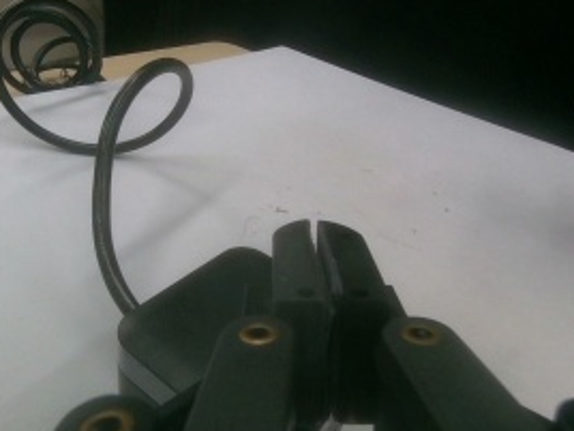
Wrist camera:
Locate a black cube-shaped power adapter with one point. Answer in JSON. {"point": [178, 329]}
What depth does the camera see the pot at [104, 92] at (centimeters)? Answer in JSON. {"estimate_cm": null}
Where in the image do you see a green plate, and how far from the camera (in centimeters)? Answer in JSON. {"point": null, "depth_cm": null}
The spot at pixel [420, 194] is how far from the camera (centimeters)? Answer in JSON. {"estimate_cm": 34.8}
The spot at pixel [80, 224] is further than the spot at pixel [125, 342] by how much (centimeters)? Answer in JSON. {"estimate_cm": 12.2}
